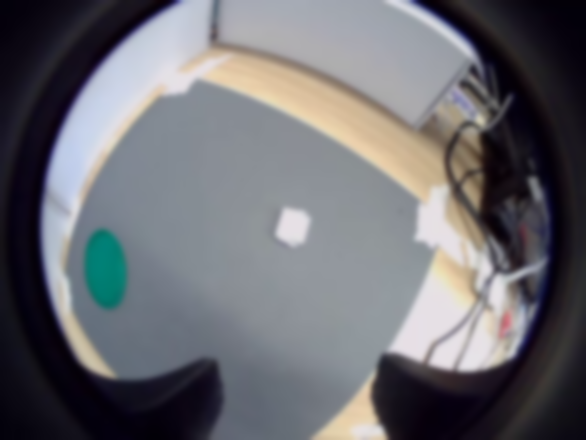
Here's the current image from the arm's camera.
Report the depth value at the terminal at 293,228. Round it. It's roughly 8 inches from the lens.
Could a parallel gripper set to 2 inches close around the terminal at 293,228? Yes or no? Yes
